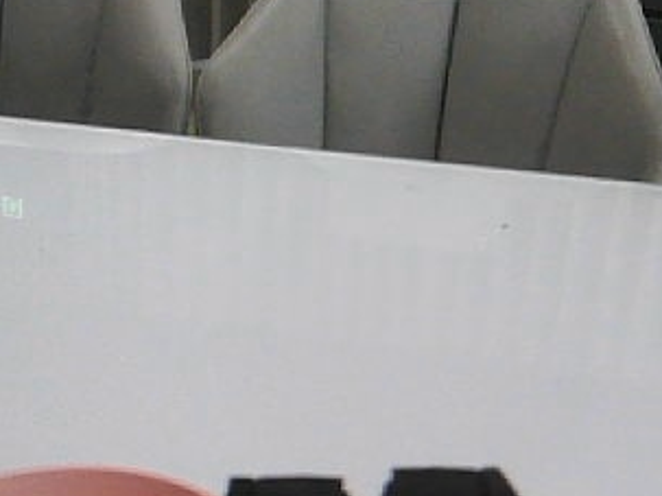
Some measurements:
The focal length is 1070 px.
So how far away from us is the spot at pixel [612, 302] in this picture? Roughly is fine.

65cm

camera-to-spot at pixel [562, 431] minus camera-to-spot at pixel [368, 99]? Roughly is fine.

-65cm

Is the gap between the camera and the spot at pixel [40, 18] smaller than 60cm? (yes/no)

no

